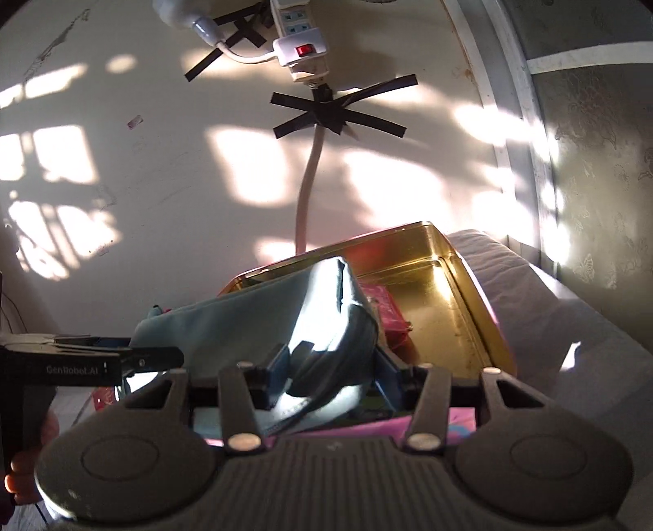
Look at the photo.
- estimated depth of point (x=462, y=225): 49.1 centimeters
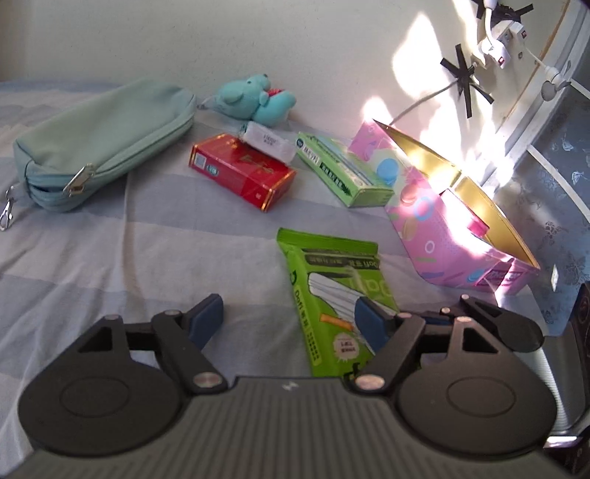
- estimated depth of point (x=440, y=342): 8.4 centimeters
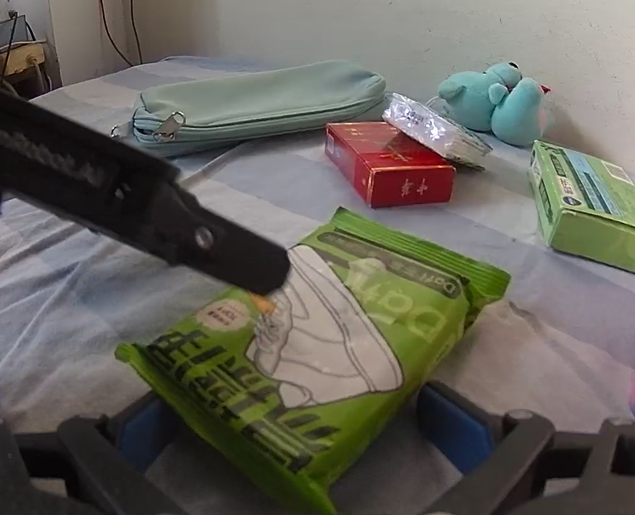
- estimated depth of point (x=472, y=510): 6.0 centimeters
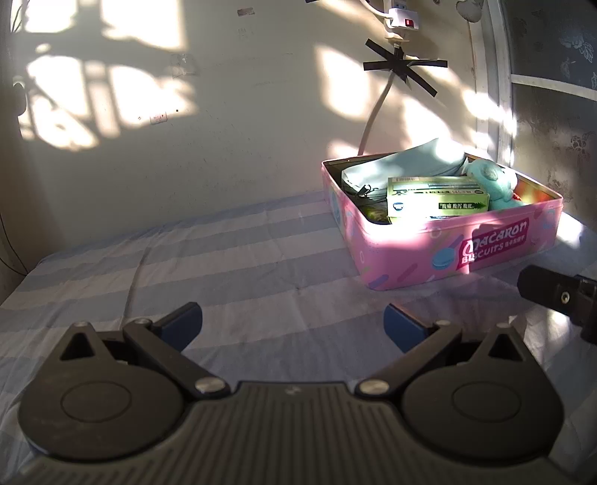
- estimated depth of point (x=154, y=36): 37.2 centimeters
